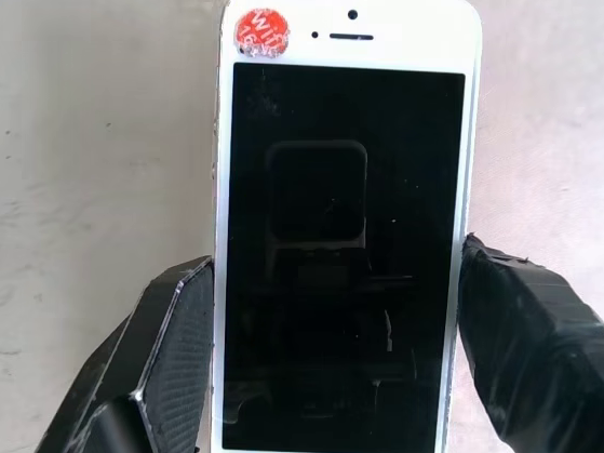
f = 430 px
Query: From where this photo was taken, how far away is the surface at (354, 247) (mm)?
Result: About 91 mm.
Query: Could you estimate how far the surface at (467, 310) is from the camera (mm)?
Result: About 92 mm.
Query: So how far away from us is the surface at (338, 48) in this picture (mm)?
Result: About 91 mm.
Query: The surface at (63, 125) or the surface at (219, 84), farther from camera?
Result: The surface at (63, 125).
